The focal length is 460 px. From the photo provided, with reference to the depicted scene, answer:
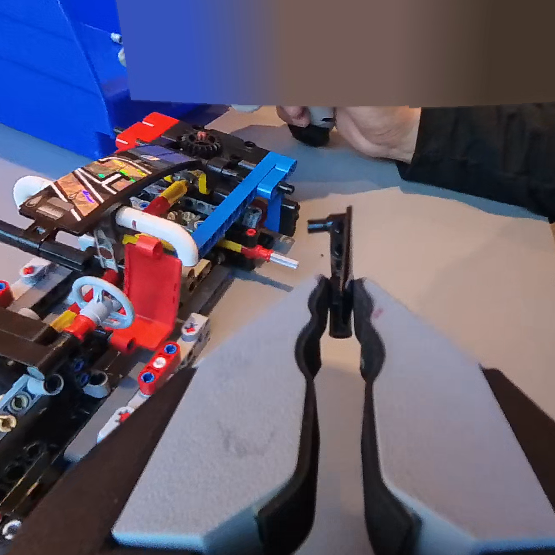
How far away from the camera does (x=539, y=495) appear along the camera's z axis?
6.1cm

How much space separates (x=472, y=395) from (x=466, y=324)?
185 mm

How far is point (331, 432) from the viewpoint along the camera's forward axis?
0.195m

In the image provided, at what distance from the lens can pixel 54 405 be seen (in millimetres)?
178

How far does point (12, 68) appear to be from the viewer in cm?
30.7

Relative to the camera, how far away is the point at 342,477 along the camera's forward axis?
7.07 inches

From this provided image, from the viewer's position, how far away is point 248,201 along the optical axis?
0.798ft

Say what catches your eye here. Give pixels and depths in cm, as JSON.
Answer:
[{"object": "thin black beam", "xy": [341, 257], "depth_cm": 14.6}, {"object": "part-built Lego car chassis", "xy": [80, 298], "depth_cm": 18.0}]

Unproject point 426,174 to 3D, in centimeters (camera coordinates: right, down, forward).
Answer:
(12.1, -7.8, 35.4)

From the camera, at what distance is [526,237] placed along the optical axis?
12.63 inches

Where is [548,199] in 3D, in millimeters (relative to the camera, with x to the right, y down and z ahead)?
(212, -59, 334)

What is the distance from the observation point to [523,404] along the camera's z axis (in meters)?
0.078
